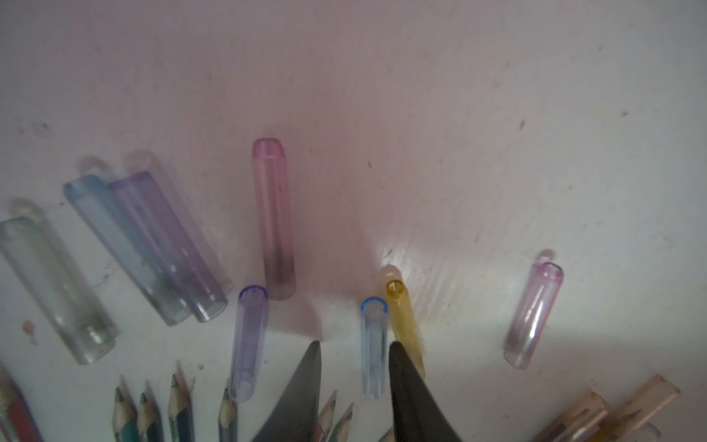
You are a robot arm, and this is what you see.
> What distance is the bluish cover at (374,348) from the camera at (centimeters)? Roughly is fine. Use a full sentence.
The estimated depth of the bluish cover at (374,348) from the camera is 11 cm.
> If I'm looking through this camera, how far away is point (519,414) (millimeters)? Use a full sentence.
In this image, the depth of point (519,414) is roughly 141 mm.
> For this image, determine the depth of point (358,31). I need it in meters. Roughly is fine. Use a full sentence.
Seen from the camera, point (358,31) lies at a depth of 0.06 m.
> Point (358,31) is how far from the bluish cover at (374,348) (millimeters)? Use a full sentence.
The distance from the bluish cover at (374,348) to point (358,31) is 109 mm.
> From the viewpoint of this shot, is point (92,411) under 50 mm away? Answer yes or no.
No.
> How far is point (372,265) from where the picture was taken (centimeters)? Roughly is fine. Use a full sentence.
Point (372,265) has a depth from the camera of 9 cm.
